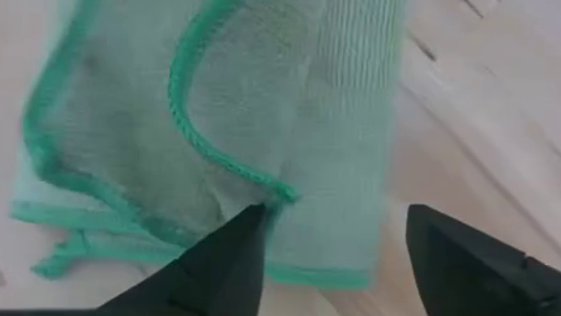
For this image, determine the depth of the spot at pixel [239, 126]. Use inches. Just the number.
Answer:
6.4
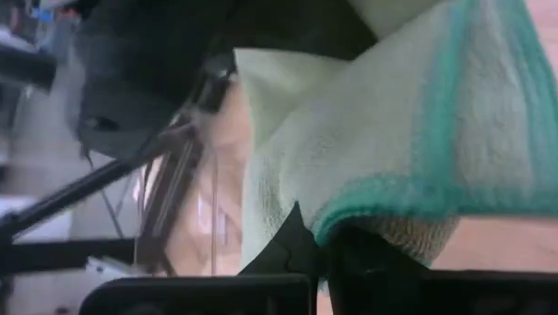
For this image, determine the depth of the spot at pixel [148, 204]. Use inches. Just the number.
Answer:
20.2
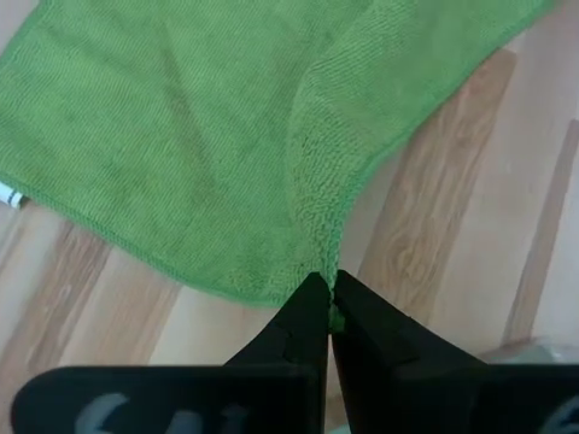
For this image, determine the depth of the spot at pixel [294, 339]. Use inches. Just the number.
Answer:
2.6
